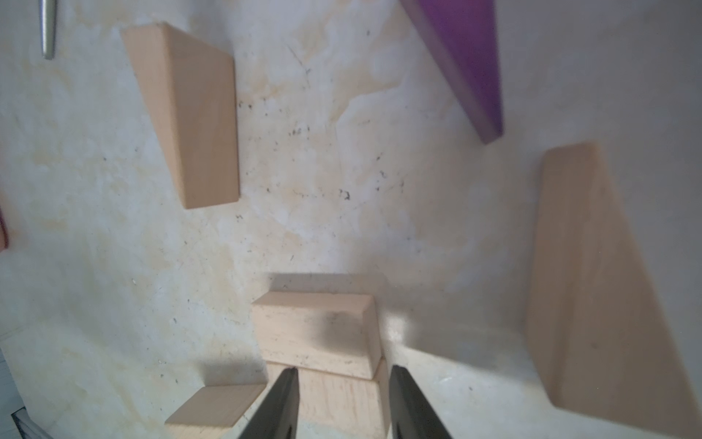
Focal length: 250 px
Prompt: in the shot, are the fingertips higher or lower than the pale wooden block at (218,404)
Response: Higher

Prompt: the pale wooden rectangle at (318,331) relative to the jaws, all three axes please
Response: Left 13 millimetres, then up 2 millimetres, then forward 13 millimetres

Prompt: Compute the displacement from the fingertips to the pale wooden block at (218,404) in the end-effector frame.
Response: Left 80 millimetres, then down 71 millimetres, then forward 26 millimetres

